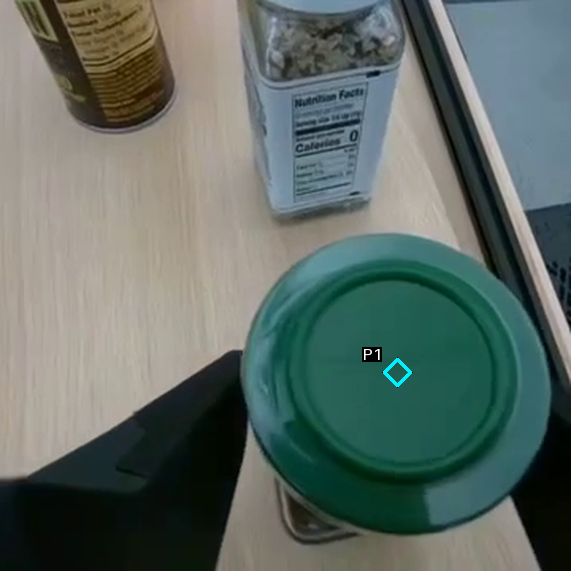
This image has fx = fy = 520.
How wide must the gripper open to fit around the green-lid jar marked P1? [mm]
43 mm

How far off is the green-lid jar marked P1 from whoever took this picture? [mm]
72 mm

